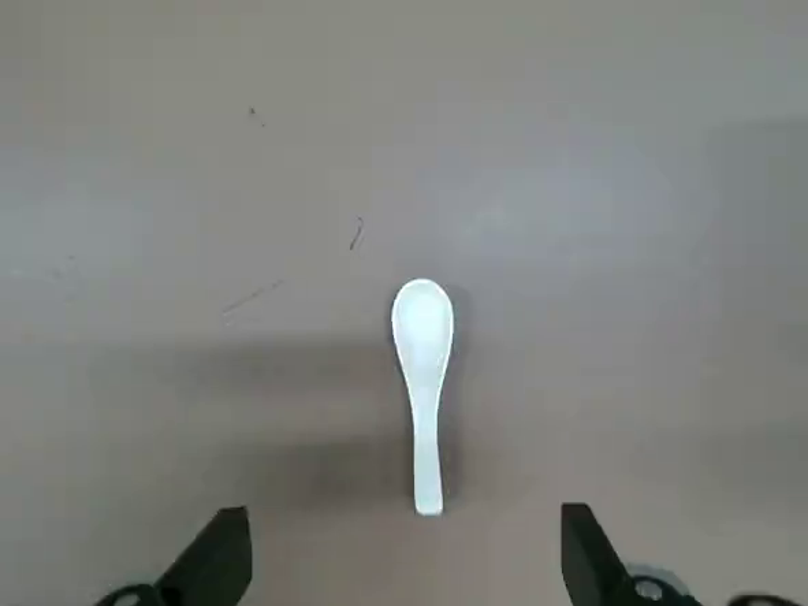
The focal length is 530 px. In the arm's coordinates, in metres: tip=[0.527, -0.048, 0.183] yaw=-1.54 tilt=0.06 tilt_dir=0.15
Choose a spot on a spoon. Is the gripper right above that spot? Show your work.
Spoon: pixel (420, 308)
Where the gripper would land: (428, 399)
Gap right in the picture: about -0.004 m
Gap up in the picture: about 0.055 m
Picture right, in the arm's axes = (cos(yaw), sin(yaw)) = (cos(-1.54), sin(-1.54)) = (0.031, -1.000)
Picture up, in the arm's axes = (-sin(yaw), cos(yaw)) = (1.000, 0.031)
Move = gap right * picture right + gap up * picture up = -0.004 * (0.031, -1.000) + 0.055 * (1.000, 0.031) = (0.055, 0.006) m
Goal = tip + move = (0.527, -0.048) + (0.055, 0.006) = (0.582, -0.042) m
Length of the move = sqrt(0.055^2 + 0.006^2) = 0.055 m
Lined up (within 0.02 m)? 0.055 >= 0.02, so no
